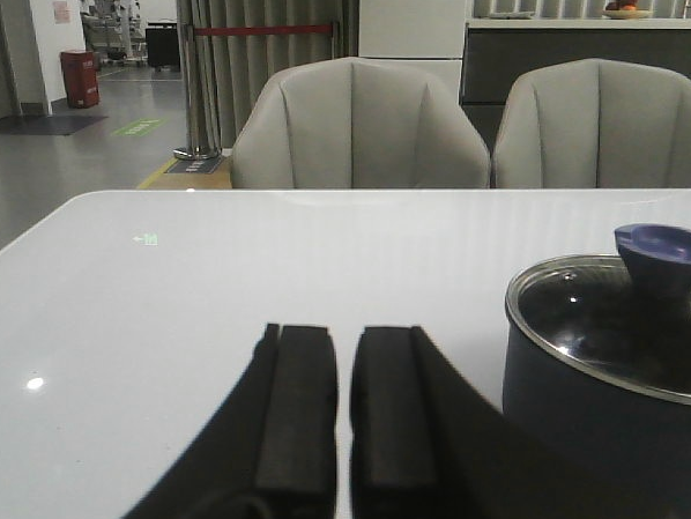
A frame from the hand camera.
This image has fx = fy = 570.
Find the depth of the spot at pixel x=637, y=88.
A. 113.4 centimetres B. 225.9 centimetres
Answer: A. 113.4 centimetres
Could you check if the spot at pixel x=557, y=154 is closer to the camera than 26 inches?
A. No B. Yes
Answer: A. No
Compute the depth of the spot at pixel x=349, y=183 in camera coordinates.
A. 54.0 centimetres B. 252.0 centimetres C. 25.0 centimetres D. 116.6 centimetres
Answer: D. 116.6 centimetres
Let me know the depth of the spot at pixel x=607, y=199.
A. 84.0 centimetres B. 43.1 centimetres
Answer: A. 84.0 centimetres
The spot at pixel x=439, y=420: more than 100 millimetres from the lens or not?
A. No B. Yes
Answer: A. No
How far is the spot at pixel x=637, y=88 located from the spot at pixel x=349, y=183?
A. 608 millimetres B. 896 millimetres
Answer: A. 608 millimetres
